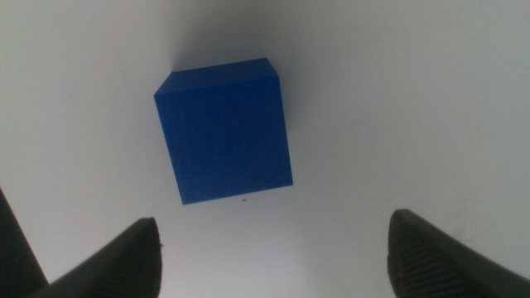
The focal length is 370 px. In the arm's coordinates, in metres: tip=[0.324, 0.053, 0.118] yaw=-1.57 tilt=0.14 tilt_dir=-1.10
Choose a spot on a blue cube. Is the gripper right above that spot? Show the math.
Blue cube: pixel (218, 100)
Spot straight below the gripper: (262, 195)
Offset right in the picture ≈ -0.016 m
Offset up in the picture ≈ 0.041 m
Picture right, in the arm's axes = (cos(yaw), sin(yaw)) = (cos(-1.57), sin(-1.57)) = (0.001, -1.000)
Picture up, in the arm's axes = (-sin(yaw), cos(yaw)) = (1.000, 0.001)
Move = offset right * picture right + offset up * picture up = -0.016 * (0.001, -1.000) + 0.041 * (1.000, 0.001) = (0.041, 0.016) m
New position = tip + move = (0.324, 0.053) + (0.041, 0.016) = (0.365, 0.069) m
Length of the move = sqrt(0.041^2 + 0.016^2) = 0.044 m
Lined up (within 0.02 m)? 0.044 >= 0.02, so no
